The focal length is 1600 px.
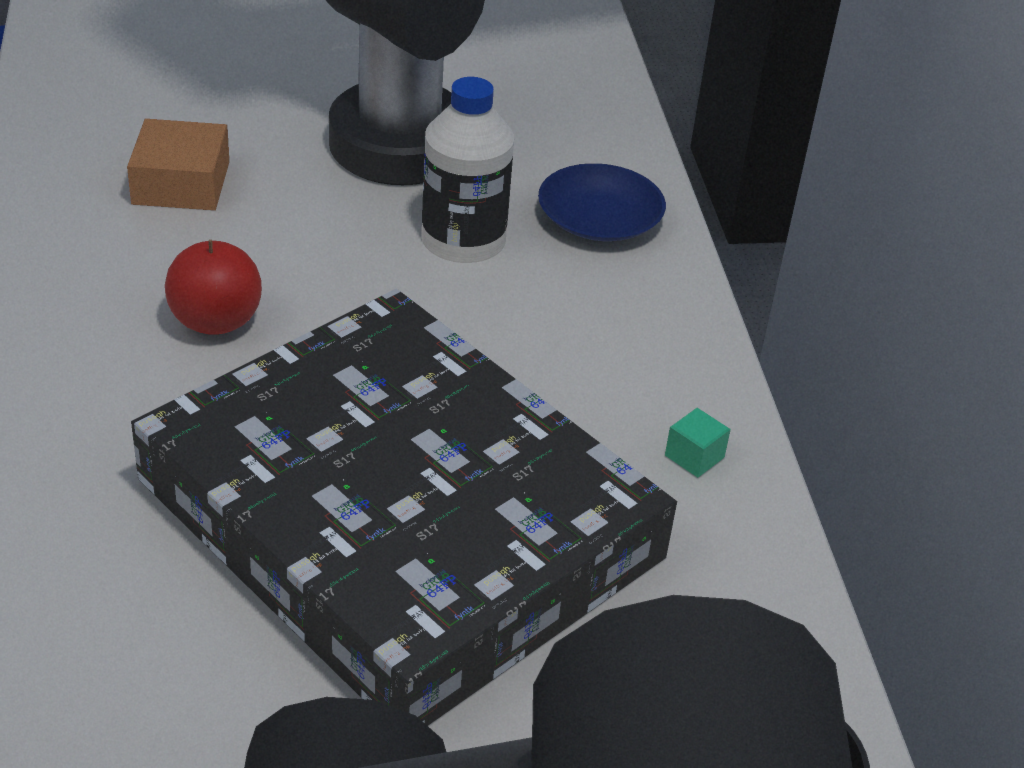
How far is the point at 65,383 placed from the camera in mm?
1071

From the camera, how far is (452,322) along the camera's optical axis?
114.7 centimetres

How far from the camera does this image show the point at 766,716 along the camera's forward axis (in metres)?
0.469

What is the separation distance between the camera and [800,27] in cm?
220.3

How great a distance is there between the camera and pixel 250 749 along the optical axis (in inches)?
30.72

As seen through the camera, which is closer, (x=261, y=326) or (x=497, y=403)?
(x=497, y=403)

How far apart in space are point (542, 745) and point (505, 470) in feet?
1.536

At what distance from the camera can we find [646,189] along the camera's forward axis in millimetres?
1265

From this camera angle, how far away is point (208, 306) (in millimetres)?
1080

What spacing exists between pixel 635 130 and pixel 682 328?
0.262 meters

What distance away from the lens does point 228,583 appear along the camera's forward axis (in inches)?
37.42

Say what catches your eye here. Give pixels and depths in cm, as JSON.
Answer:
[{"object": "box", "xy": [178, 164], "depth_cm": 120.8}, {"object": "bowl", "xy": [601, 201], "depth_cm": 126.6}]

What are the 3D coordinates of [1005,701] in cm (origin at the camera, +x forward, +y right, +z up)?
(136.5, 42.2, -27.1)

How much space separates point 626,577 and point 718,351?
0.241 m

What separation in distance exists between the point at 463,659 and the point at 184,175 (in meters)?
0.506

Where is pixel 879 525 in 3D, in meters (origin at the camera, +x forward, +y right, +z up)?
(1.635, 0.376, -0.145)

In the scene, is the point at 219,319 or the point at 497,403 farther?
the point at 219,319

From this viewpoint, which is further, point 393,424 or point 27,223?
point 27,223
